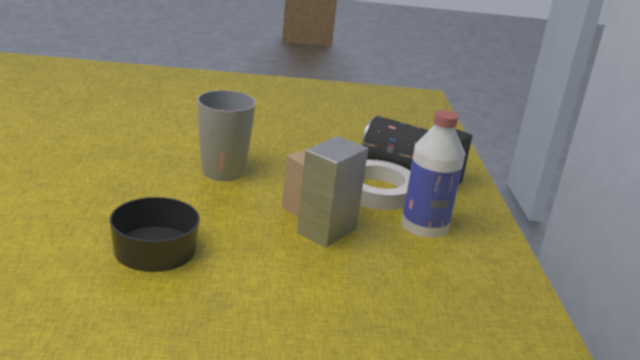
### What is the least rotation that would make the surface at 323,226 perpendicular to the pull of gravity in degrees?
89

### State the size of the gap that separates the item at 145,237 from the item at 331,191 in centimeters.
13.1

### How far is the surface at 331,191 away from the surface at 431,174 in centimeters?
13.9

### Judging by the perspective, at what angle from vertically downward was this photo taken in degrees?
63

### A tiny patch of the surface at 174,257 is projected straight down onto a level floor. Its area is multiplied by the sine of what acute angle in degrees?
5

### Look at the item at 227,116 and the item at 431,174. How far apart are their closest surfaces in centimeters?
23.6

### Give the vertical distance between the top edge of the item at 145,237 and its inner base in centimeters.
4.1

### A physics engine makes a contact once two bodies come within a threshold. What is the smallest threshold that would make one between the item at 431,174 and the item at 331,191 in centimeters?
6.8

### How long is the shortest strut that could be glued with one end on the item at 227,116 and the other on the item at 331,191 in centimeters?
14.6

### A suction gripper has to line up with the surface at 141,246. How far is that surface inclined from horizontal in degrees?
86

